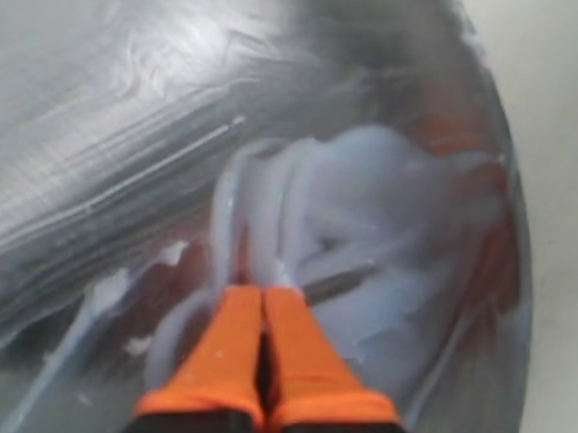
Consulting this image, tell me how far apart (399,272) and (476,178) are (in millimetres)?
26

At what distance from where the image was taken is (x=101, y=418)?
0.410 feet

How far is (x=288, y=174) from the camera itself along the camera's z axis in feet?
0.407

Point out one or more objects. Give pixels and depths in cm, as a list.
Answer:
- plate (54,91): 10.9 cm

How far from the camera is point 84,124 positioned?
112mm

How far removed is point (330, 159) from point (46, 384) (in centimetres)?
7.2

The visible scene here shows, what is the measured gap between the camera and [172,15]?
11.2cm

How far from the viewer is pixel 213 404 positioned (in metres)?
0.078

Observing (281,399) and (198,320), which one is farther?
(198,320)

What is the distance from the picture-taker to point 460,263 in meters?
0.133

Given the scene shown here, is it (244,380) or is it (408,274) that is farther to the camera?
(408,274)

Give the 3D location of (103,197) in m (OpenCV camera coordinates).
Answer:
(-0.036, -0.004, 0.116)

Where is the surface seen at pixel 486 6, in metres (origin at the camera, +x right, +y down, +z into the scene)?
(0.041, -0.044, 0.127)

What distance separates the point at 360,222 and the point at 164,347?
48mm

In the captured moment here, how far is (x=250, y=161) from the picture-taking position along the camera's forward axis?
0.122 m

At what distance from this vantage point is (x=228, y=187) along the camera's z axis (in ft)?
0.398

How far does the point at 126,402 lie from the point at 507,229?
0.087m
